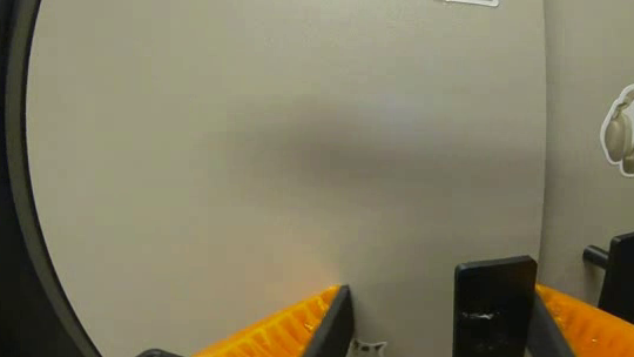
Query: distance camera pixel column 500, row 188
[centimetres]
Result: Approx. 13.7 centimetres.
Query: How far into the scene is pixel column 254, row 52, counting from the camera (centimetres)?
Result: Approx. 13.5 centimetres.
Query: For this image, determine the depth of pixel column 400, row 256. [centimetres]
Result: Approx. 14.5 centimetres.
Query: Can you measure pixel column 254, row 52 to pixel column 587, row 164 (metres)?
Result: Approx. 0.154 metres.
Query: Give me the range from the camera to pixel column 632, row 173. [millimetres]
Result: Approx. 136 millimetres.
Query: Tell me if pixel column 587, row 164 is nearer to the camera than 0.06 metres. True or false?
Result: False.
